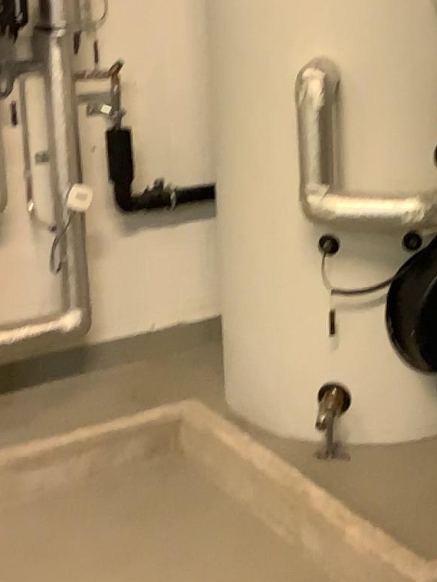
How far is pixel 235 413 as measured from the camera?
402cm

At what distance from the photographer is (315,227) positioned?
363 centimetres

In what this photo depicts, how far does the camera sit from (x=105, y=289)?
178 inches

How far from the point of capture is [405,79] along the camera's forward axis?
3497mm

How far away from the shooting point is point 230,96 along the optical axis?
3761 mm

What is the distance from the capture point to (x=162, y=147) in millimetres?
4533

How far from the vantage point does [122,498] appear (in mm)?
3558

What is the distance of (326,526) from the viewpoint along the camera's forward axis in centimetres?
319

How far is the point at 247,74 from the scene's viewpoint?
144 inches
